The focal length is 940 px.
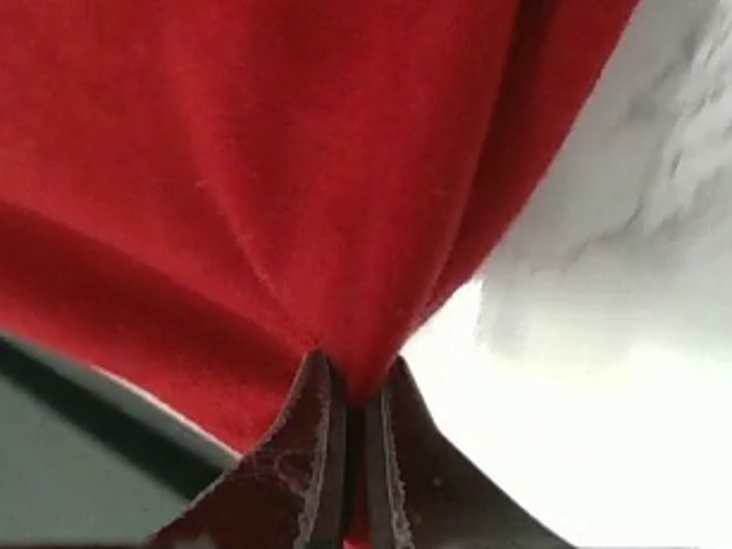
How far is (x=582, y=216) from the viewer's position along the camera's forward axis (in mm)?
150

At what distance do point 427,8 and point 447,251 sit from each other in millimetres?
35

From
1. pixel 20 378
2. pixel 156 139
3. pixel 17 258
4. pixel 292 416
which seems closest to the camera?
pixel 292 416

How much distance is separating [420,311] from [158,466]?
154 mm

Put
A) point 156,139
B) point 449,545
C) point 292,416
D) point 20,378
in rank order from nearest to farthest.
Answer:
point 449,545 → point 292,416 → point 156,139 → point 20,378

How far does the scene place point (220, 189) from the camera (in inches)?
6.07

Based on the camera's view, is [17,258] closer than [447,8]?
No

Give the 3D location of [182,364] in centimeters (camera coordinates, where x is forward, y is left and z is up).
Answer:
(17.3, 3.4, -1.6)

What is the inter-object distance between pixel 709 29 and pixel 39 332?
134 millimetres

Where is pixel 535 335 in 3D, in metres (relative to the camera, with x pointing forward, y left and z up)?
(0.169, -0.031, -0.011)

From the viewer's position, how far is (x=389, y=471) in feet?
0.309

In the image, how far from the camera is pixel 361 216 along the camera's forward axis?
144 mm

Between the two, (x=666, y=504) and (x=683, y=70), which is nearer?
(x=683, y=70)

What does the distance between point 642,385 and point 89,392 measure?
168 mm

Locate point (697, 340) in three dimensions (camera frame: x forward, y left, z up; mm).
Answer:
(150, -53, -10)

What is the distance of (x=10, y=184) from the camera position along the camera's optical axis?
6.87 inches

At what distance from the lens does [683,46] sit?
0.415 ft

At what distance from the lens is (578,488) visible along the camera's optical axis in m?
0.183

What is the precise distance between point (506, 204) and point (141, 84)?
65mm

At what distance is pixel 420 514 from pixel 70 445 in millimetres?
230

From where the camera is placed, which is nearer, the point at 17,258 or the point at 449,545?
the point at 449,545

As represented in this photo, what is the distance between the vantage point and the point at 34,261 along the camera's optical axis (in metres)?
0.182

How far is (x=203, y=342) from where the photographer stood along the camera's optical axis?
0.564 ft
